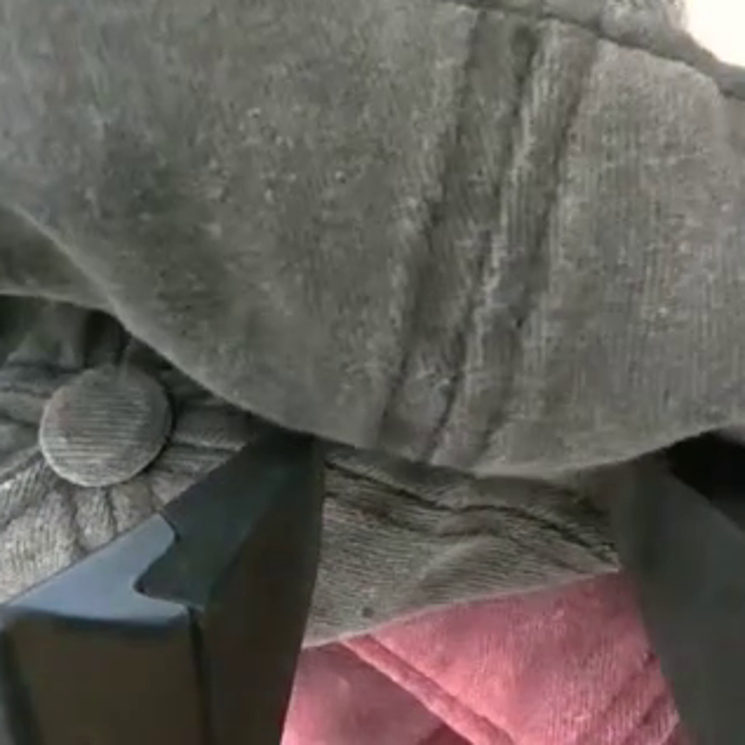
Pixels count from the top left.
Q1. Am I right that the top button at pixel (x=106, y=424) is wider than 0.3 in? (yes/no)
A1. Yes.

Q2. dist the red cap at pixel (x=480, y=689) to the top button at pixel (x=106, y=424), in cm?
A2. 6.5 cm.

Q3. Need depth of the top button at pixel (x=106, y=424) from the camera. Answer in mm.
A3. 103 mm.

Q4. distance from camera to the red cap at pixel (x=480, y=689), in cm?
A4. 11.0 cm.

